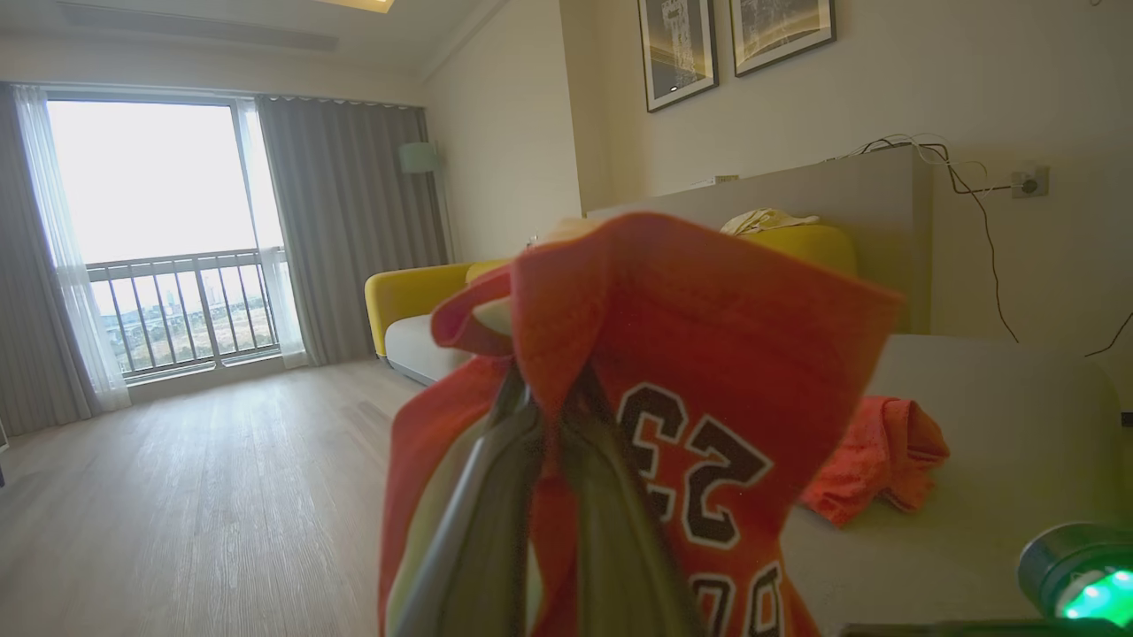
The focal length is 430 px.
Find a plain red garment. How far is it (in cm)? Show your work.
Pixel: (890, 449)
Opposite edges: (849, 520), (920, 408)
Span in pixels = sqrt((920 - 849)**2 + (520 - 408)**2) = 133 px
True span ~ 13.8 cm
Distance from the camera = focal length * true span / span in pixels = 430 * 13.8 / 133 = 44.6 cm
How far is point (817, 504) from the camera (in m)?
0.45
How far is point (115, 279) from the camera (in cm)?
253.5
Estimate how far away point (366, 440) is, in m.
1.71
